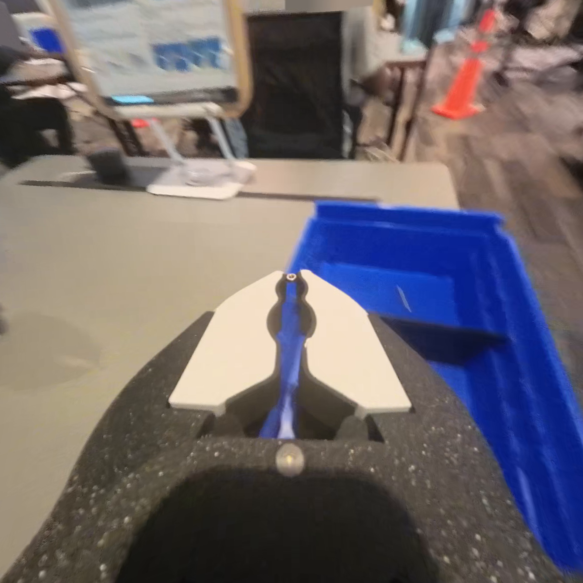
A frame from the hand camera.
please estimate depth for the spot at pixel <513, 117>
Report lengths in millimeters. 2348 millimeters
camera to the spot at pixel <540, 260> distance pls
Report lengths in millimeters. 1269 millimeters
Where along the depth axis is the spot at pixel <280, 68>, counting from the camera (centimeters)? 89.5 centimeters
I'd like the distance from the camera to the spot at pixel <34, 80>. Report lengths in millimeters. 1766 millimeters
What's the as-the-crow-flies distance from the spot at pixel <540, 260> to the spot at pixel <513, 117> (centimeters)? 204.0 centimeters
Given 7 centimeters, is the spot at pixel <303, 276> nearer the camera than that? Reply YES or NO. NO
